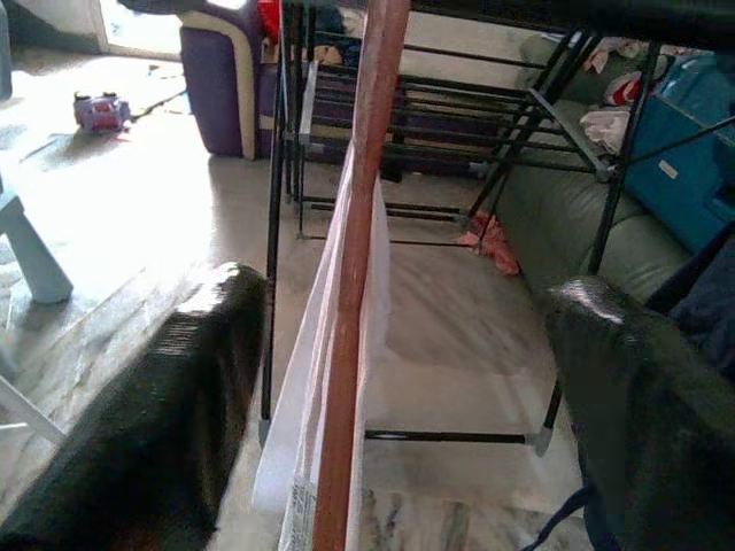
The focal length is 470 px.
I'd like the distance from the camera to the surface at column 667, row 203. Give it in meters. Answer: Approx. 0.803 metres.
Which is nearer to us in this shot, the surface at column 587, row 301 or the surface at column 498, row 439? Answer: The surface at column 587, row 301.
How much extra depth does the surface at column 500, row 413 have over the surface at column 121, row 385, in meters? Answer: Approx. 0.863 metres.
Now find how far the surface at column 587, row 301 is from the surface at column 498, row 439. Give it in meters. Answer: Approx. 0.856 metres.
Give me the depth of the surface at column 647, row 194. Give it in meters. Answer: Approx. 0.838 metres.
